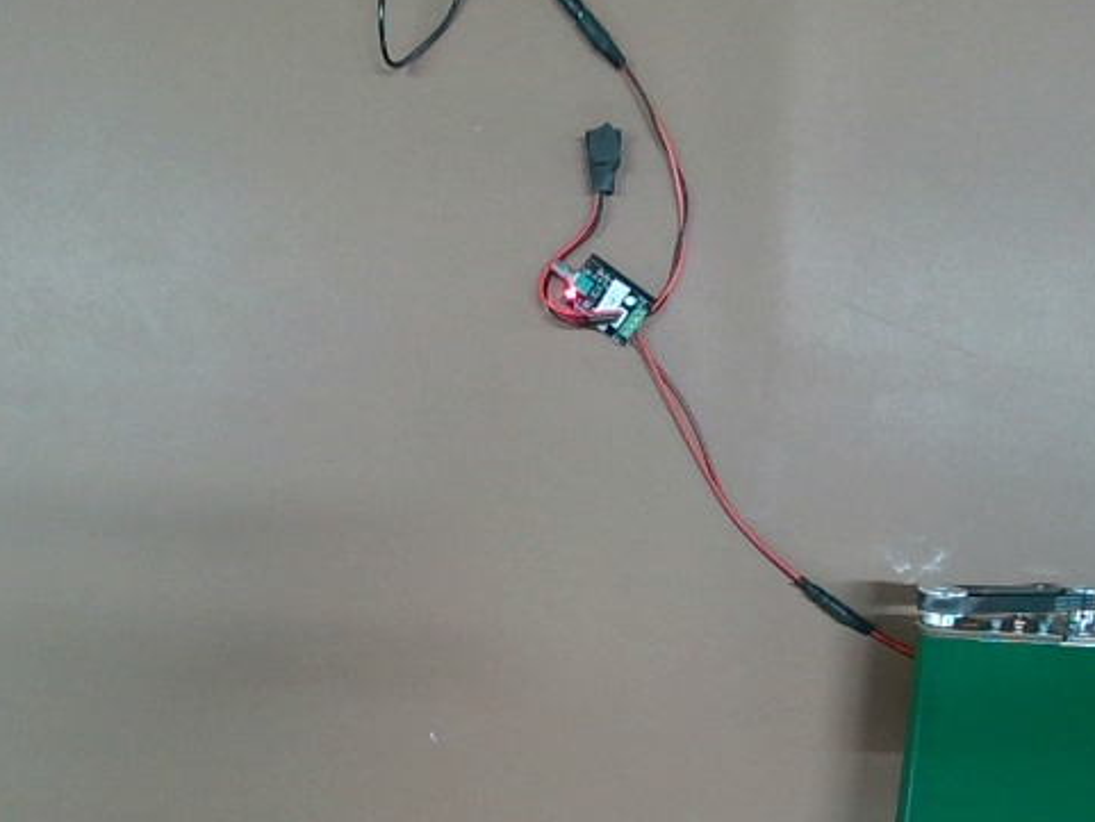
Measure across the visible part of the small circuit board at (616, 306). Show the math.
Real span: about 4.9 cm
Endpoints: (575, 276), (640, 323)
Apparent span = sqrt((640 - 575)^2 + (323 - 276)^2) = 80 px
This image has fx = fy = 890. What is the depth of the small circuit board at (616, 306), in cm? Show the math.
Depth = focal length * real span / apparent span = 890 * 4.9 / 80 = 54.5 cm
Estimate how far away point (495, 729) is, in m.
0.60
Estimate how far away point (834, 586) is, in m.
0.58
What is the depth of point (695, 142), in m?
0.54
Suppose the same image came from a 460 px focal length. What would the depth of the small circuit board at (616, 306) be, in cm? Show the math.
Depth = focal length * real span / apparent span = 460 * 4.9 / 80 = 28.2 cm
